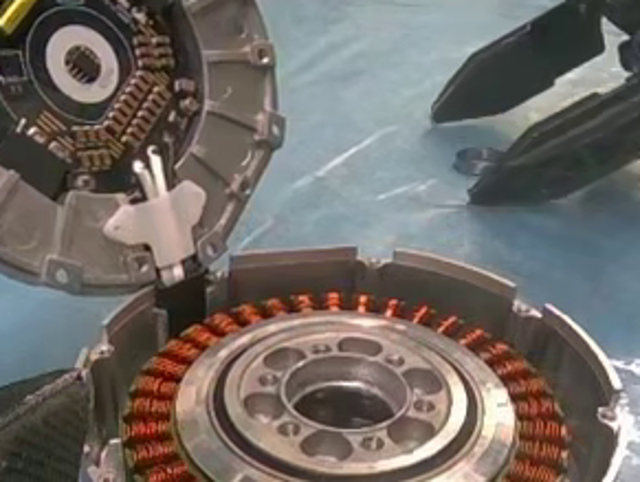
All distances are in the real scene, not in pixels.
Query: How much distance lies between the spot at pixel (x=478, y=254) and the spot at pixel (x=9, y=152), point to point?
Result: 0.153 m.
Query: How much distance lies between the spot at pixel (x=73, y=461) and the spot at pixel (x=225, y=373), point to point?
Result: 0.062 m.
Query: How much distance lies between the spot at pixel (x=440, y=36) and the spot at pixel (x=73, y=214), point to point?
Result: 0.370 m.
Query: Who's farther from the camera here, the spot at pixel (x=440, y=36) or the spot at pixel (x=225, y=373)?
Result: The spot at pixel (x=440, y=36).
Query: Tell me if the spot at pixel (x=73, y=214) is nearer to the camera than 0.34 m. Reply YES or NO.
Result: YES.
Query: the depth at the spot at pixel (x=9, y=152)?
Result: 0.160 m.
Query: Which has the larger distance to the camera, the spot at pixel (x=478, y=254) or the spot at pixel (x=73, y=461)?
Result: The spot at pixel (x=478, y=254).
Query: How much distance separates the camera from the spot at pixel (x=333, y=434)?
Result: 0.142 m.
